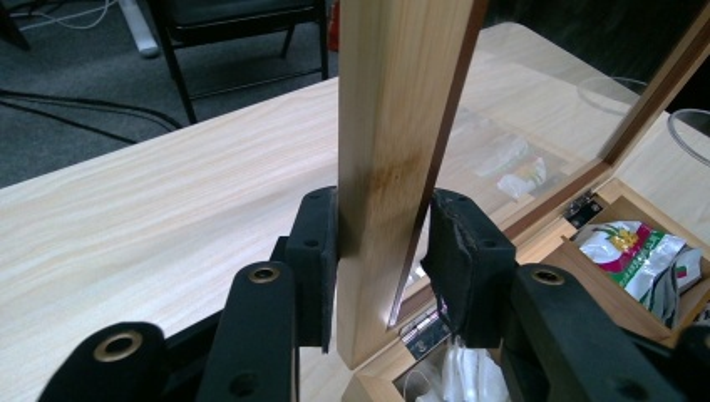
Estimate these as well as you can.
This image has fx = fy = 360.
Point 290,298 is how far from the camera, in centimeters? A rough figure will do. 6 cm
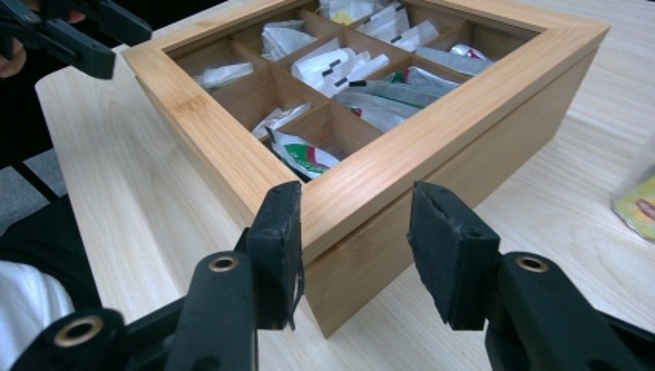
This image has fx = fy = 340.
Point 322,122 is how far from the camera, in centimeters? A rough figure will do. 20 cm
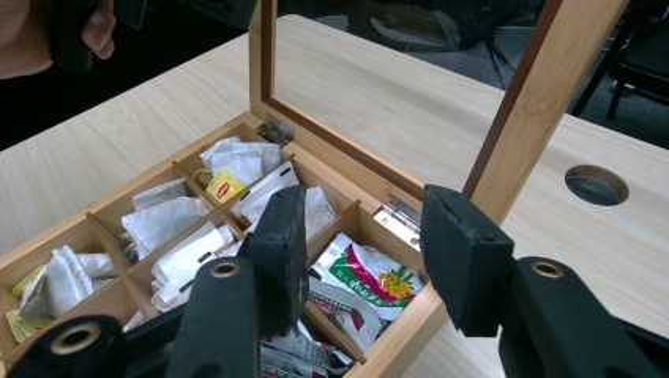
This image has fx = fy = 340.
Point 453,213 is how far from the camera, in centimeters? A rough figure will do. 8 cm
